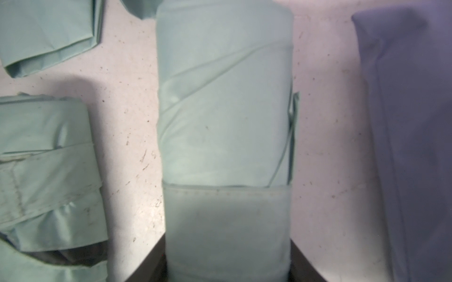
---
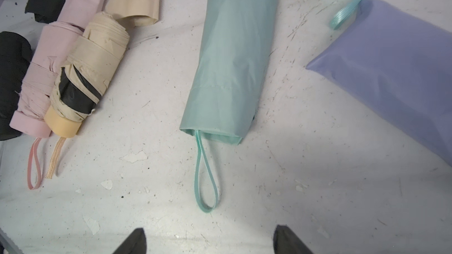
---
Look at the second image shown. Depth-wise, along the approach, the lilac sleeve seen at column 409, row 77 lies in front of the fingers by 7.4 centimetres.
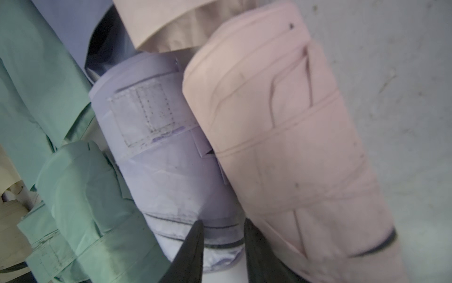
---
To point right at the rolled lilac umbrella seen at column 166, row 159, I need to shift 3.4 centimetres left and 3.6 centimetres up.
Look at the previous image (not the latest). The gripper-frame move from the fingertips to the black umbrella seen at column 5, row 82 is 32.4 centimetres left, 2.1 centimetres up and 23.3 centimetres forward.
